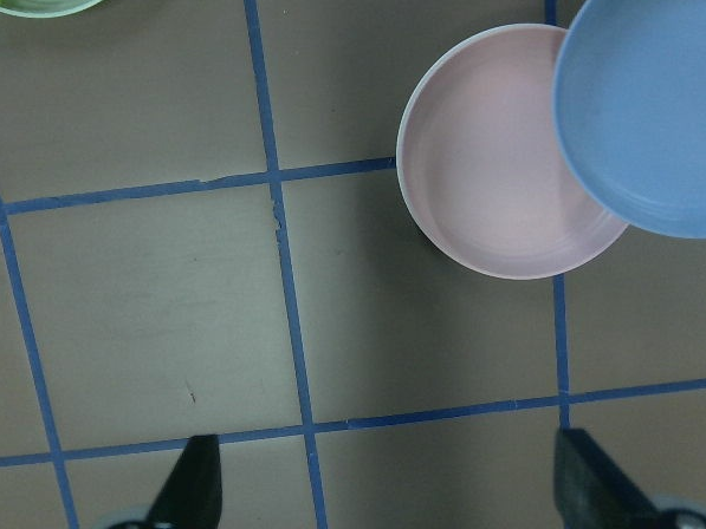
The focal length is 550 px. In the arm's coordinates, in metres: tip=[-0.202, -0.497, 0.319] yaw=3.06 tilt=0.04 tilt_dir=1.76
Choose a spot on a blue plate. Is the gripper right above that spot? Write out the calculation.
Blue plate: at (658, 93)
Spot straight below the gripper: (354, 257)
Error right in the picture ≈ 0.232 m
Error up in the picture ≈ 0.130 m
Picture right, in the arm's axes = (cos(yaw), sin(yaw)) = (cos(3.06), sin(3.06)) = (-0.997, 0.082)
Picture up, in the arm's axes = (-sin(yaw), cos(yaw)) = (-0.082, -0.997)
Move = error right · picture right + error up · picture up = 0.232 · (-0.997, 0.082) + 0.130 · (-0.082, -0.997) = (-0.242, -0.111) m
Goal = tip + move = (-0.202, -0.497) + (-0.242, -0.111) = (-0.444, -0.608) m
Length of the move = √((-0.242)² + (-0.111)²) = 0.266 m
Lined up (within 0.02 m)? 0.266 ≥ 0.02, so no
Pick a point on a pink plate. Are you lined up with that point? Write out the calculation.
Pink plate: at (492, 163)
Spot straight below the gripper: (354, 257)
Error right in the picture ≈ 0.120 m
Error up in the picture ≈ 0.080 m
Picture right, in the arm's axes = (cos(yaw), sin(yaw)) = (cos(3.06), sin(3.06)) = (-0.997, 0.082)
Picture up, in the arm's axes = (-sin(yaw), cos(yaw)) = (-0.082, -0.997)
Move = error right · picture right + error up · picture up = 0.120 · (-0.997, 0.082) + 0.080 · (-0.082, -0.997) = (-0.126, -0.070) m
Goal = tip + move = (-0.202, -0.497) + (-0.126, -0.070) = (-0.328, -0.567) m
Length of the move = √((-0.126)² + (-0.070)²) = 0.144 m
Lined up (within 0.02 m)? 0.144 ≥ 0.02, so no
